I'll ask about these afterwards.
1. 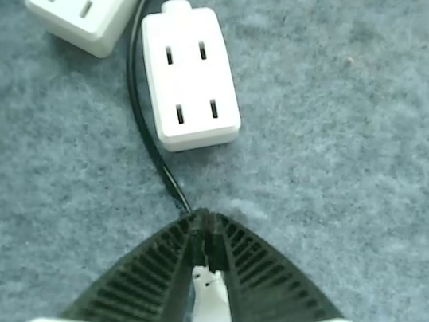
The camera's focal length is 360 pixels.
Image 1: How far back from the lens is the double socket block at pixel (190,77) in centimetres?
12.7 centimetres

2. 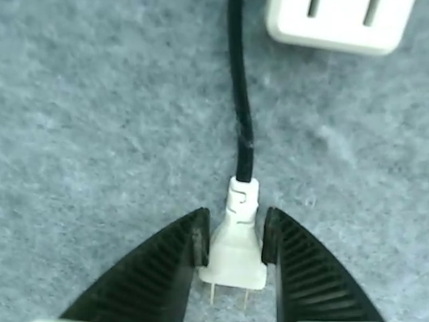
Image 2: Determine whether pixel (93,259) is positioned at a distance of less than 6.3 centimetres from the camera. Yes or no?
no

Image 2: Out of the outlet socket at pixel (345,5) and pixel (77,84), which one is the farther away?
pixel (77,84)

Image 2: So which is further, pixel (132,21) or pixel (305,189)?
pixel (305,189)

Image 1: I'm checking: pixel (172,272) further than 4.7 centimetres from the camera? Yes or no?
yes

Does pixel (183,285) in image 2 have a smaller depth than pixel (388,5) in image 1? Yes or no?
yes

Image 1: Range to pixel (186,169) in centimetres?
14.2 centimetres

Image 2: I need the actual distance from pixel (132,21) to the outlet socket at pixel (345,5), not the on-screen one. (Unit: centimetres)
5.5 centimetres

